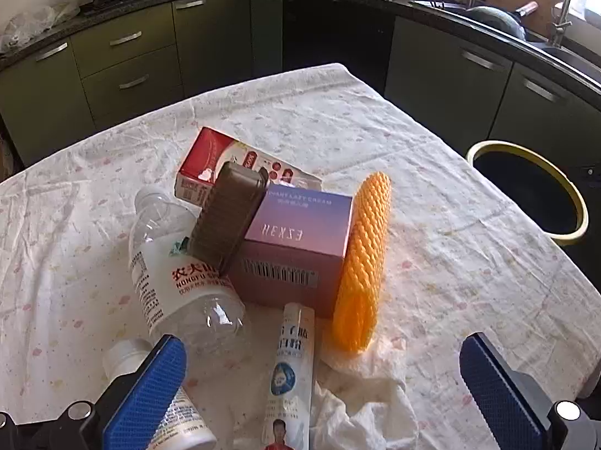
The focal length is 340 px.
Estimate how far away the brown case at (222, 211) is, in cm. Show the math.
Actual span: about 2.8 cm
Edge pixels: (205, 203), (249, 224)
Span in the image = sqrt((249 - 205)^2 + (224 - 203)^2) = 49 px
Distance from the camera = focal length * actual span / span in the image = 340 * 2.8 / 49 = 19.4 cm
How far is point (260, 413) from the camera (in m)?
0.192
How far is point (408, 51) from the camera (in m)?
0.884
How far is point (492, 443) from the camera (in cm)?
18.7
